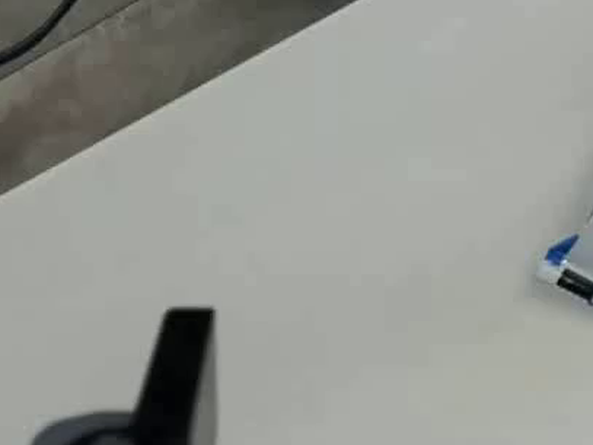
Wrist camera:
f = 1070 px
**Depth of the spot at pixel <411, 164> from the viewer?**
15.3 inches

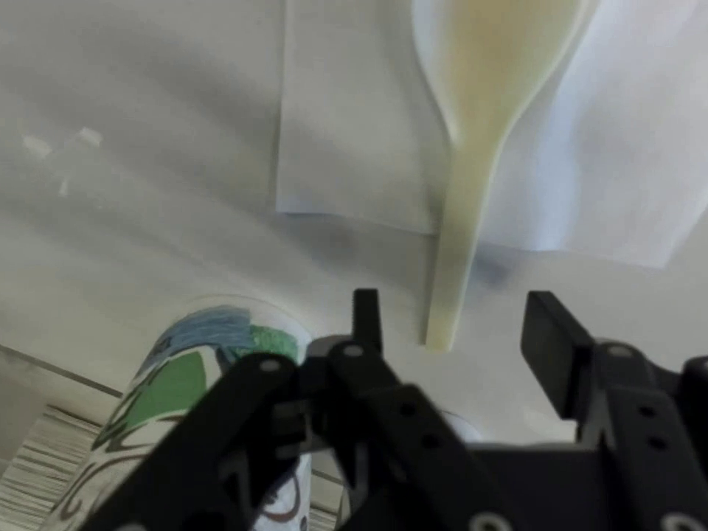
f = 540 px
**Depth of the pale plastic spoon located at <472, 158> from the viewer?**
5.8 inches

